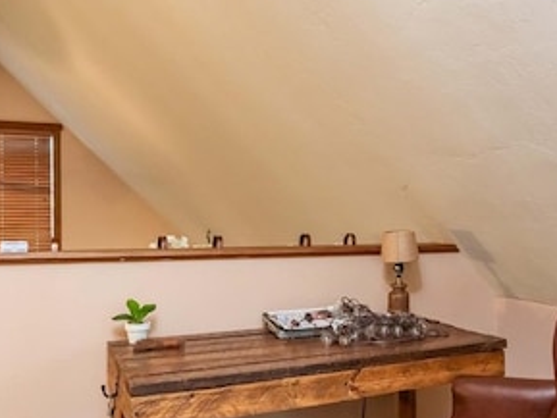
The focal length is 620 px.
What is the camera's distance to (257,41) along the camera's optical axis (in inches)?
101

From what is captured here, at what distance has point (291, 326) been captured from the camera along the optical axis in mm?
2298

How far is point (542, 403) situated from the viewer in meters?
1.90

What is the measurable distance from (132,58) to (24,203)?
318 centimetres

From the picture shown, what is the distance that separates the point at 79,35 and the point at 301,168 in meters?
1.62

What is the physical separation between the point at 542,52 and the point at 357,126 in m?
1.09

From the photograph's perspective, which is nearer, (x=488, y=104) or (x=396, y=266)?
(x=488, y=104)

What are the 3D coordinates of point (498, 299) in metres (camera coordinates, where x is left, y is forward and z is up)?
(-1.07, 2.91, -0.44)

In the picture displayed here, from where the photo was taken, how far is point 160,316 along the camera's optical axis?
7.84 ft

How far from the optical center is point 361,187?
3063 mm

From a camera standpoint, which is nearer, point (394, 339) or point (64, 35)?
point (394, 339)

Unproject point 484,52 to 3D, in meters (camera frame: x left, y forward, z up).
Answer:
(-0.58, 1.68, 0.44)

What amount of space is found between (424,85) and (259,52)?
87cm

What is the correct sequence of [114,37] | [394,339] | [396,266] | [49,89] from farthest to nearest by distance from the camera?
1. [49,89]
2. [114,37]
3. [396,266]
4. [394,339]

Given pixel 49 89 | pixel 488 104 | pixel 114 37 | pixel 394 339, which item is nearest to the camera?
pixel 488 104

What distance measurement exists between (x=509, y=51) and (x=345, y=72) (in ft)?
2.53

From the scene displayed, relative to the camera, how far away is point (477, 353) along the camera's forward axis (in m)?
2.15

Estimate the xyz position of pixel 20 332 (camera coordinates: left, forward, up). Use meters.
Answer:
(0.84, 2.23, -0.41)

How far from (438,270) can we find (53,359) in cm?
161

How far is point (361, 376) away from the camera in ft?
6.47

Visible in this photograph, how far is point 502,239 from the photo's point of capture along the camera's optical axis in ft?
8.09

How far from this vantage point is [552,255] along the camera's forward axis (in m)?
2.30

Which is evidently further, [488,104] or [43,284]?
[43,284]
